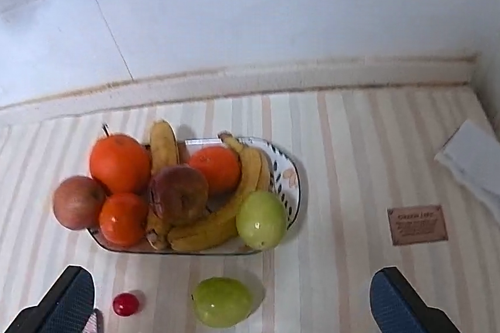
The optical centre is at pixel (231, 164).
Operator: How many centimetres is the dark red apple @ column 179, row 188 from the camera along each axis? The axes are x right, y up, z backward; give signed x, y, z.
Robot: (-5.2, -1.8, -36.5)
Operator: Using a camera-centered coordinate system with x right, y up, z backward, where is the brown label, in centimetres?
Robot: (22.0, -6.7, -39.3)
